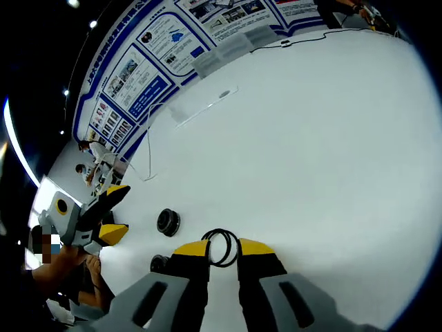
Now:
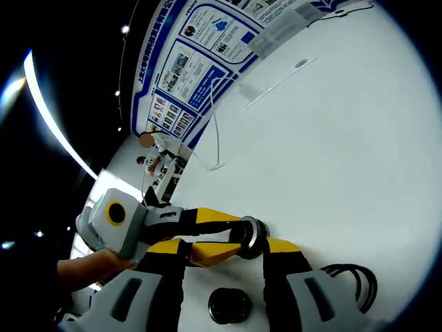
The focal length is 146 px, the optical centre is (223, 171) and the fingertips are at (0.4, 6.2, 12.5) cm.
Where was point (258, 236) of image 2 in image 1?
[171, 221]
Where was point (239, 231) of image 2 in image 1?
[162, 218]
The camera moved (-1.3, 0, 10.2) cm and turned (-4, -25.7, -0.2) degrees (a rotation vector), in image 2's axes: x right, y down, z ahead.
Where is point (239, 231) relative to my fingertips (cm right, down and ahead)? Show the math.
Same point in image 1: (162, 218)
Lens distortion: small
With the camera's turn undone = (162, 218) rotated by (4, 25.7, 0.2) degrees = (231, 204)
Parallax in y = 204 - 231 = -27 px
Pixels from centre = 204 - 171 = 33 px
Depth = (focal length × move down - pixels from centre × move ahead) / parallax = (146 × 0 - 33 × 10.2) / (-27) = (0 - 336.6) / (-27) = -336.6 / (-27) = 12.5 cm
Right of the camera ≈ 1.5 cm
Down from the camera ≈ 5.5 cm
Offset = (right, down, depth) - fingertips = (1.5, 5.5, 12.5) - (0.4, 6.2, 12.5) = (1.1, -0.7, 0.0) cm
If I closed now, would that point be between the fingertips? yes
